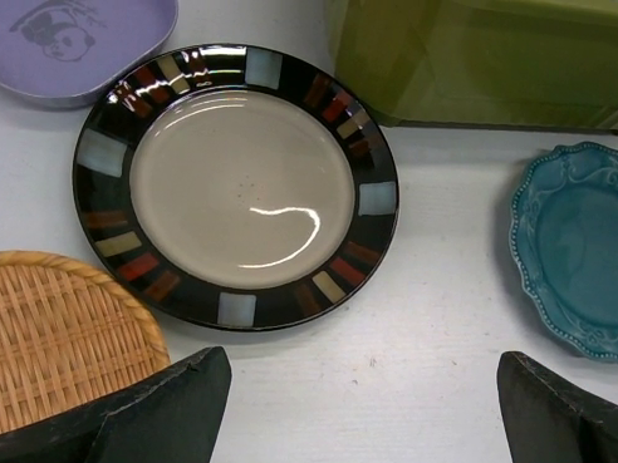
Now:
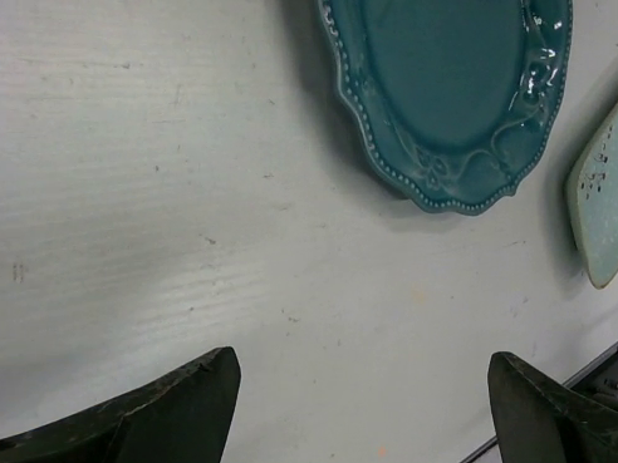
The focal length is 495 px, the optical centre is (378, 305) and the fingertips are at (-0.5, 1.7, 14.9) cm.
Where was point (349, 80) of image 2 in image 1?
[529, 283]
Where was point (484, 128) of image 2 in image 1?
out of view
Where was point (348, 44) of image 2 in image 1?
[528, 267]
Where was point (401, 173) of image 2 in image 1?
[566, 333]
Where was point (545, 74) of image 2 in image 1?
out of view
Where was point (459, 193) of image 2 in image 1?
[616, 350]
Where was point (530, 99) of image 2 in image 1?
out of view
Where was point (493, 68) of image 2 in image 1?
out of view
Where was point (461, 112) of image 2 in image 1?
[616, 304]
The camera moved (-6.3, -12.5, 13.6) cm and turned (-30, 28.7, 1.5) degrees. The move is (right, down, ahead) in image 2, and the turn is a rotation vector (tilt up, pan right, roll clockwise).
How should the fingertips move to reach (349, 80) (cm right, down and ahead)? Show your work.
Same point in image 1: (529, 283)
Lens distortion: small
With the camera's turn undone = (529, 283) rotated by (30, -28.7, -1.5) degrees = (268, -14)
Disparity in y = -14 - 80 = -94 px
Pixels from centre = -14 - 305 = -319 px
Depth = (focal length × move down - pixels from centre × move ahead) / disparity = (495 × (-12.5) - (-319) × 13.6) / (-94) = (-6187.5 - (-4338.4)) / (-94) = -1849.1 / (-94) = 19.7 cm
Right of the camera = (x - centre x) × depth / focal length = (349 - 378) × 19.7 / 495 = -1.2 cm
Down from the camera = (y - centre y) × depth / focal length = (80 - 305) × 19.7 / 495 = -9.0 cm
Offset = (right, down, depth) - fingertips = (-1.2, -9.0, 19.7) - (-0.5, 1.7, 14.9) = (-0.7, -10.7, 4.8) cm
Between the fingers? no
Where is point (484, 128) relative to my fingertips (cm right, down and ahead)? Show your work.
Same point in image 1: out of view, so can't triangulate
Depth ≈ 29.5 cm
Right of the camera = (x - centre x) × depth / focal length = (484 - 378) × 29.5 / 495 = 6.3 cm
Down from the camera = (y - centre y) × depth / focal length = (128 - 305) × 29.5 / 495 = -10.5 cm
Offset = (right, down, depth) - fingertips = (6.3, -10.5, 29.5) - (-0.5, 1.7, 14.9) = (6.8, -12.2, 14.6) cm
Between the fingers? no
